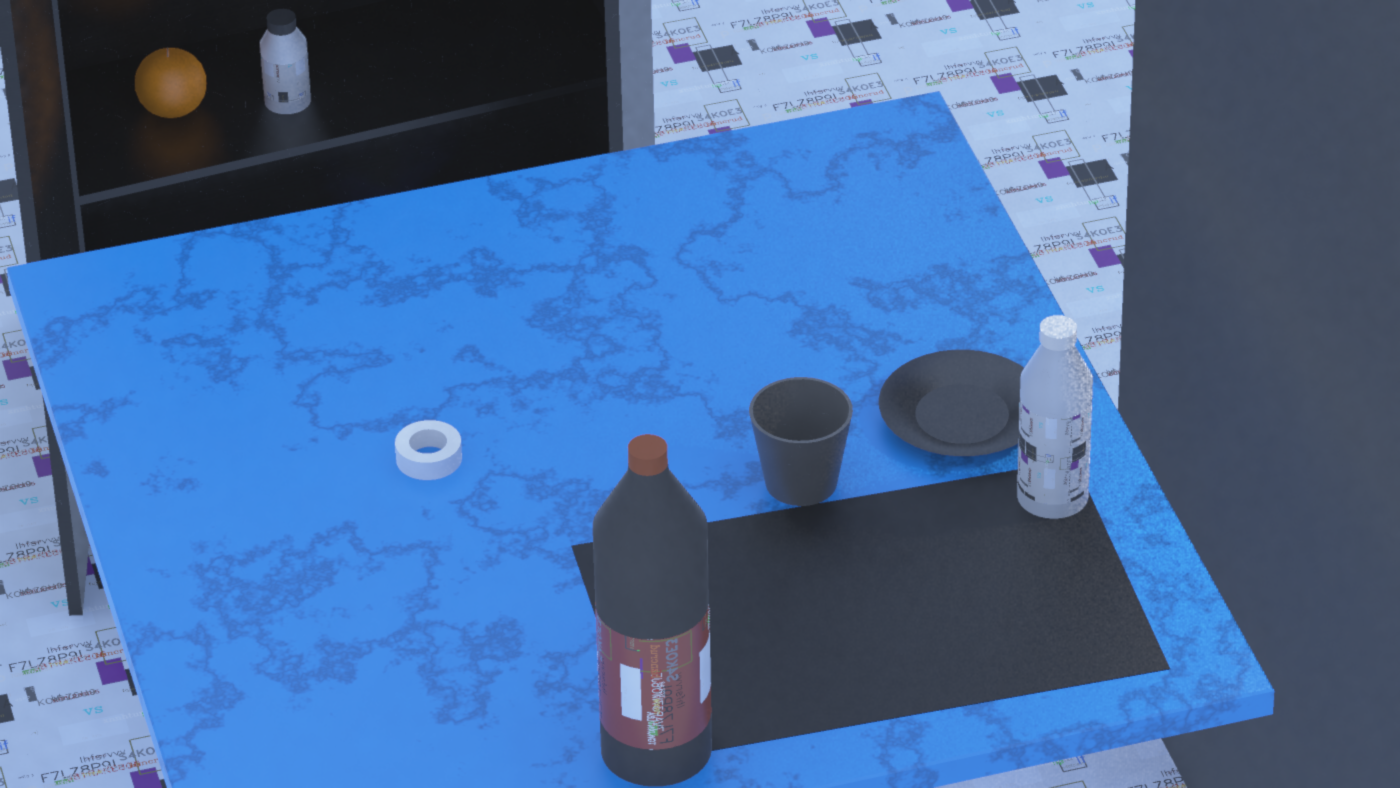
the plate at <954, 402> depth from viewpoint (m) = 4.60
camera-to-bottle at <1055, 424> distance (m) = 4.42
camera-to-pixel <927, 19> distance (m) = 6.30
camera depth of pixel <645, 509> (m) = 4.09
